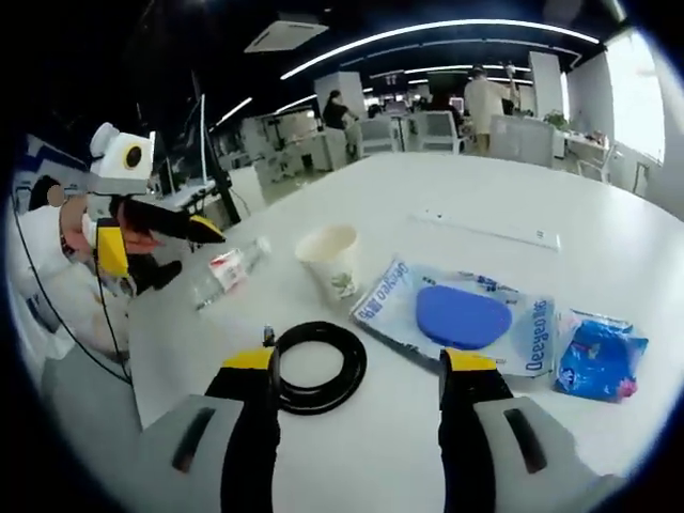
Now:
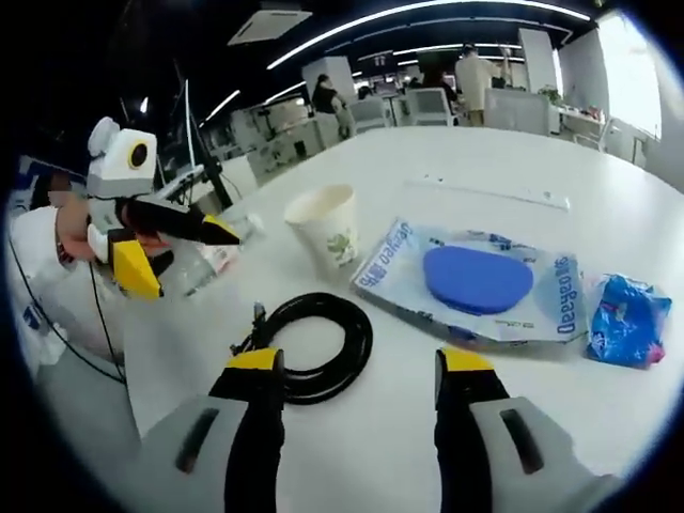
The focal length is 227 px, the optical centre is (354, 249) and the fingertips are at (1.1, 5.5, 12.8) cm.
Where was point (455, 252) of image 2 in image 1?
[445, 292]
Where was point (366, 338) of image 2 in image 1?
[360, 363]
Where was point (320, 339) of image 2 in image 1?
[320, 361]
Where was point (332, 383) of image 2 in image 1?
[329, 399]
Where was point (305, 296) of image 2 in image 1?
[309, 323]
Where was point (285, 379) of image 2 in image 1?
[283, 389]
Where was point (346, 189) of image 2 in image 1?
[351, 232]
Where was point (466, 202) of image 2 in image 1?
[461, 241]
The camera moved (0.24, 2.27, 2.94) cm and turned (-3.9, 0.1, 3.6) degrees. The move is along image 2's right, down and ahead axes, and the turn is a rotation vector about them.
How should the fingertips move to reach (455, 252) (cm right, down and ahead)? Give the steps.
Same point in image 1: (445, 292)
Lens distortion: too large to triangulate
Depth by eye ≈ 20.8 cm
Right of the camera ≈ 10.0 cm
Down from the camera ≈ 0.4 cm
Offset = (right, down, depth) − fingertips = (10.0, 0.4, 20.8) − (1.1, 5.5, 12.8) = (8.9, -5.1, 8.0) cm
If I closed now, would that point be between the fingertips? no
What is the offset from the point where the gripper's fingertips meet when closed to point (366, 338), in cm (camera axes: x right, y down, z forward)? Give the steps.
Same point in image 1: (360, 363)
Lens distortion: small
Without the rotation = (360, 363) rotated by (3.9, -0.1, -3.6) degrees = (366, 344)
Parallax in y = 344 − 338 = 6 px, too small to triangulate
Depth by eye ≈ 16.5 cm
Right of the camera ≈ 0.9 cm
Down from the camera ≈ 6.9 cm
Offset = (right, down, depth) − fingertips = (0.9, 6.9, 16.5) − (1.1, 5.5, 12.8) = (-0.2, 1.4, 3.7) cm
If I closed now, would that point be between the fingertips? no
